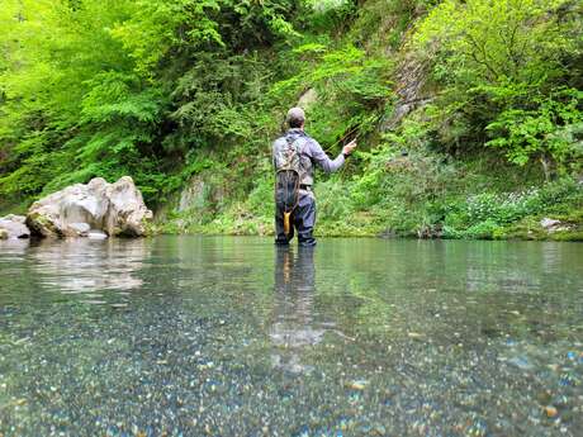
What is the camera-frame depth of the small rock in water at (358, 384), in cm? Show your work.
Opposite edges: (346, 385), (367, 384)
True size across the line of sight ~ 4.8 cm
Size in the image = sqrt((367 - 346)**2 + (385 - 384)**2) = 21 px
Focal length ~ 510 px
Distance = focal length * true size / size in the image = 510 * 4.8 / 21 = 116.6 cm
